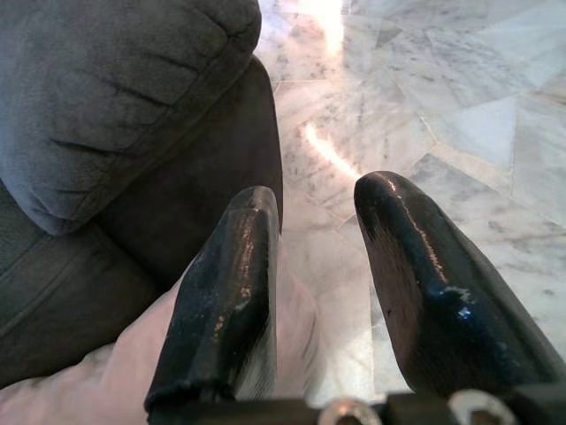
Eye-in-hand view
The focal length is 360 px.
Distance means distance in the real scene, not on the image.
pixel (416,20)–pixel (333,146) distance = 24.9 inches
pixel (323,195)–pixel (231,35) distance = 22.6 inches
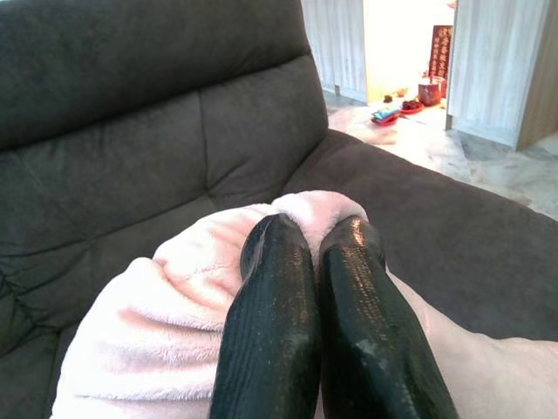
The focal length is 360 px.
pixel (482,340)–pixel (481,216) distance = 15.5 inches
pixel (392,182)–pixel (466,360) distance = 19.3 inches
